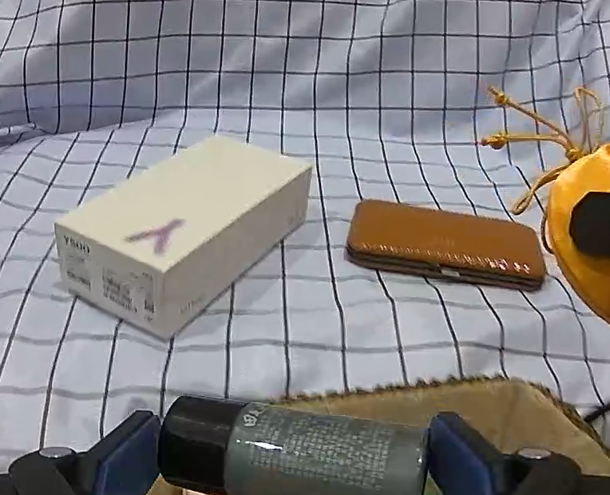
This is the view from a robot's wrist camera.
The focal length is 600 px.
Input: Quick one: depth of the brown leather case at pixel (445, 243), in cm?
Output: 44.6
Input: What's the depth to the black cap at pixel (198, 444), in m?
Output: 0.134
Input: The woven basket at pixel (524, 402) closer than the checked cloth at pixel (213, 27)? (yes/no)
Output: Yes.
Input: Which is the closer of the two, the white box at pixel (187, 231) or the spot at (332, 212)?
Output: white box at pixel (187, 231)
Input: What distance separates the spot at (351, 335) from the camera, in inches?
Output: 14.4
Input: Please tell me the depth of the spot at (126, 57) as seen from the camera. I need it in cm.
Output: 57.8
